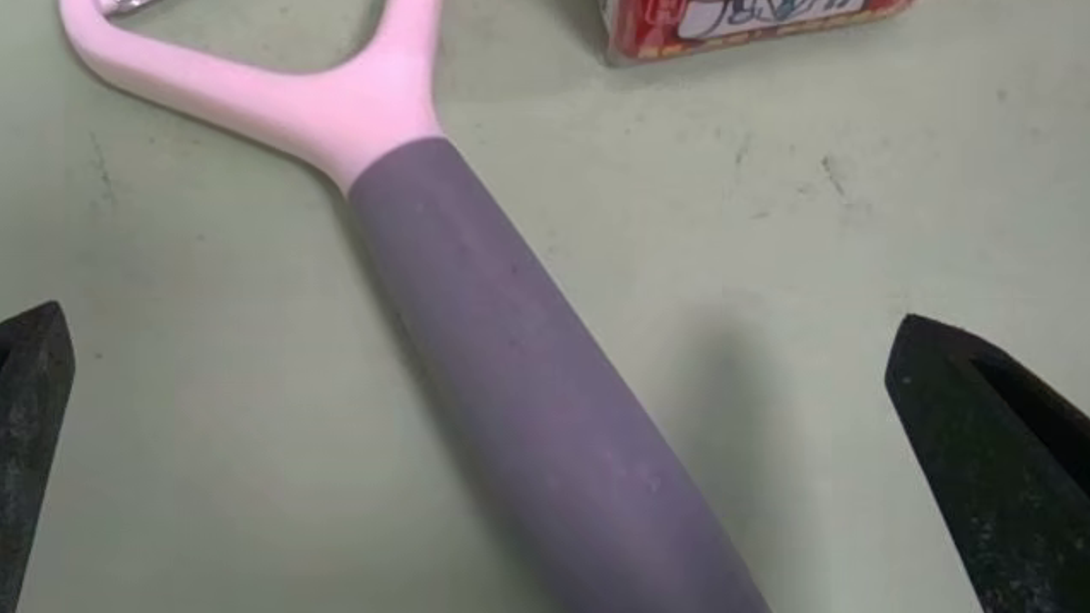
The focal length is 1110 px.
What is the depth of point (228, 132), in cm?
17.3
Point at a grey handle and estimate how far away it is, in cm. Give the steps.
Location: (640, 565)
Opposite edges: (484, 478), (629, 391)
Size in the image = √((629 - 484)² + (478 - 391)²) = 169 px
Physical size ≈ 2.2 cm
Depth = focal length · physical size / size in the image = 1110 · 2.2 / 169 = 14.4 cm
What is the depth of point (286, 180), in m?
0.17
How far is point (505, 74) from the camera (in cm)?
17.3
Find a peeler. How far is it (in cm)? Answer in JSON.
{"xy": [579, 471], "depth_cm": 13.9}
